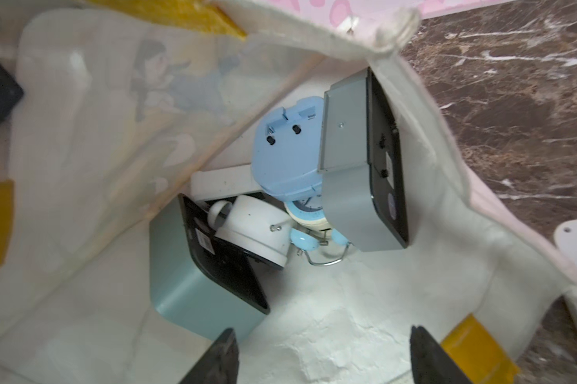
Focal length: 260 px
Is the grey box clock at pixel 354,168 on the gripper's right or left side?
My answer: right.
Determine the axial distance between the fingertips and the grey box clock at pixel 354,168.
About 0.117 m.
